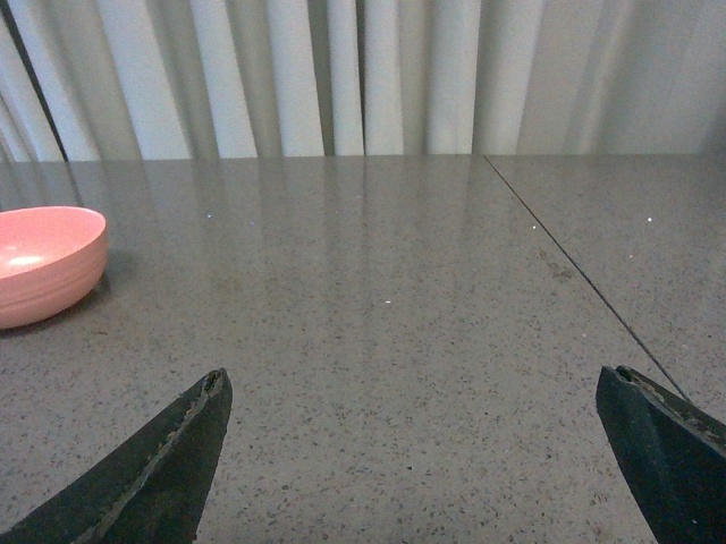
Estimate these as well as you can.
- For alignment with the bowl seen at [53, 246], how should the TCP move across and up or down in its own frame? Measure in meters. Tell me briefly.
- You'd move 0.278 metres left and 0.102 metres down.
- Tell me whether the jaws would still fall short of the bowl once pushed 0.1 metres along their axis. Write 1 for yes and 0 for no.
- 1
